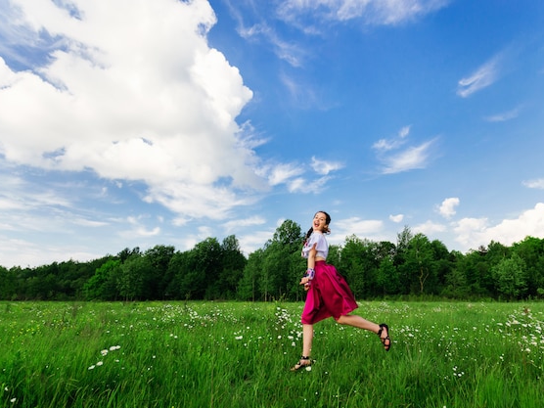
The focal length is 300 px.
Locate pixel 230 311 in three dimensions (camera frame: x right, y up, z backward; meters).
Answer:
(-1.46, -3.77, -10.48)

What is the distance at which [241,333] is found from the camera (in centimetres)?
587

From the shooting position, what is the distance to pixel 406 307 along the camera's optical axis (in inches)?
651

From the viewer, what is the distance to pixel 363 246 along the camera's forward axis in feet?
231

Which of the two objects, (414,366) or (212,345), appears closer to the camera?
(414,366)

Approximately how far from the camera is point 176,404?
278 centimetres

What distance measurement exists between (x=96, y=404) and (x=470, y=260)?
78035 millimetres

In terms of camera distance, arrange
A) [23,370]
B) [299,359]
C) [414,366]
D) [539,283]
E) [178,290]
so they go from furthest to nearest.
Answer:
[178,290] → [539,283] → [299,359] → [414,366] → [23,370]

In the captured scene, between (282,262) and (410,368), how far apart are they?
180 ft

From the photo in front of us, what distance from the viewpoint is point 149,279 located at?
74.7 m

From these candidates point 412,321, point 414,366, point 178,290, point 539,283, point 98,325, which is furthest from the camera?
point 178,290

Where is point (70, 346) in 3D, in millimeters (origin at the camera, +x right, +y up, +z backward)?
(-2708, -1934, -3974)

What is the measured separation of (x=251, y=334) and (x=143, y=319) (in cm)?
495

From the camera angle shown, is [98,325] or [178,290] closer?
[98,325]

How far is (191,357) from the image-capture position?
4.01 meters

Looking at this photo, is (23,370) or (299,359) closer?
(23,370)

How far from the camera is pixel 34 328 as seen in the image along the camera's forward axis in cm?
663

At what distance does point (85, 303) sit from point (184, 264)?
2507 inches

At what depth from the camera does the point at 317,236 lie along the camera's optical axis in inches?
203

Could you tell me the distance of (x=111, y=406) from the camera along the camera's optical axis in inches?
105

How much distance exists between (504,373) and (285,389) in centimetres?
283

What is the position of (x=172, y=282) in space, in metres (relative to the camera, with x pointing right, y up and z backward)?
(-24.37, -19.38, -73.21)

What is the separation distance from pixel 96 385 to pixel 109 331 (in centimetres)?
361
